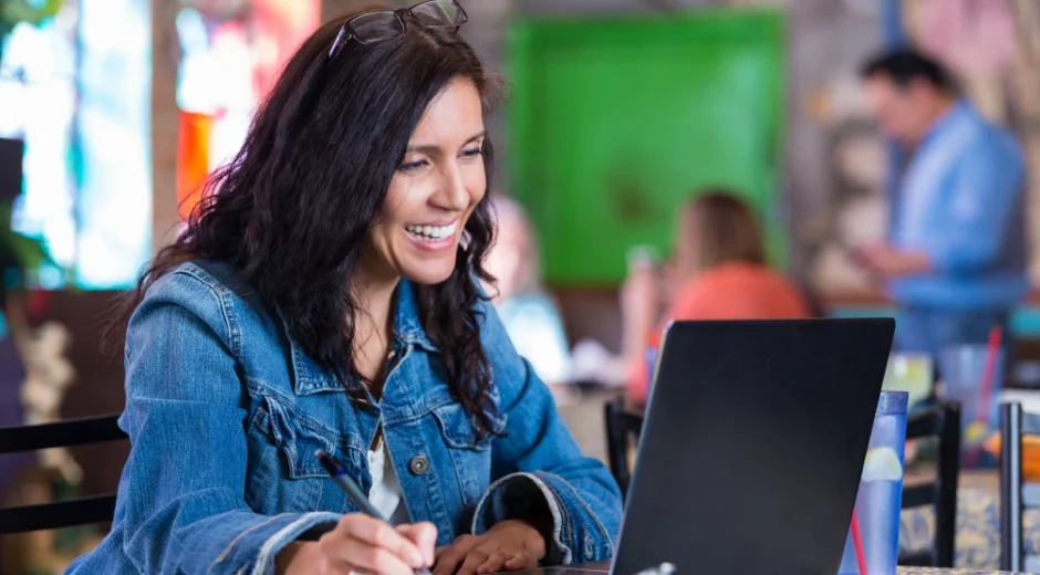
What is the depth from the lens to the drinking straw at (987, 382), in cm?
308.5
